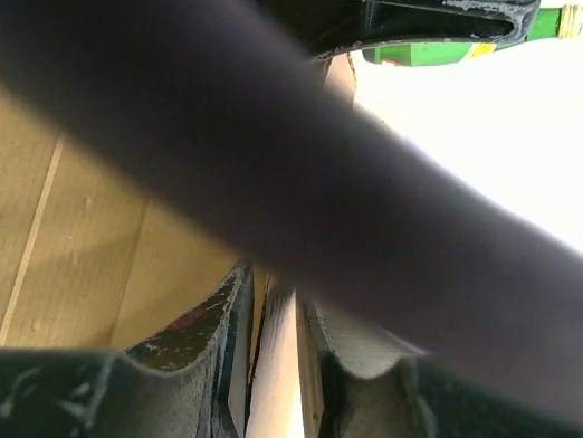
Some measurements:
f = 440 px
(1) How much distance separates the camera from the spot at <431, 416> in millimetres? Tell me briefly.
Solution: 33 mm from the camera.
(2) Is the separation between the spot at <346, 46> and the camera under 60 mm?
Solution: no
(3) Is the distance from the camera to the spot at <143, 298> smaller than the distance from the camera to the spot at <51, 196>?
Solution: no
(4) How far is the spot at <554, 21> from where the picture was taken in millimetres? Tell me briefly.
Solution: Depth: 366 mm.
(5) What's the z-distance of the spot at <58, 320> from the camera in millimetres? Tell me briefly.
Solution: Roughly 169 mm from the viewpoint.
